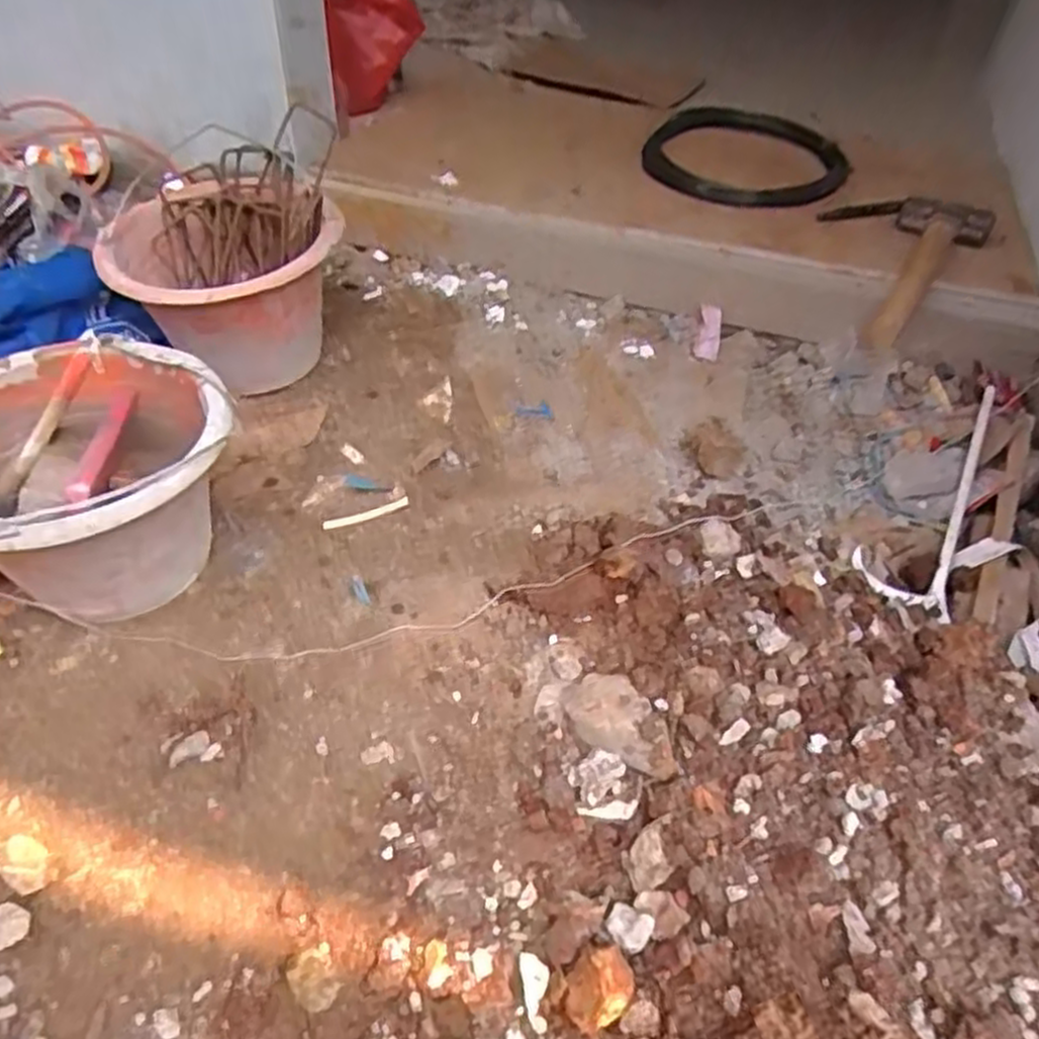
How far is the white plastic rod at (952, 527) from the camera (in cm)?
81.1
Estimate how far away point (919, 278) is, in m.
0.991
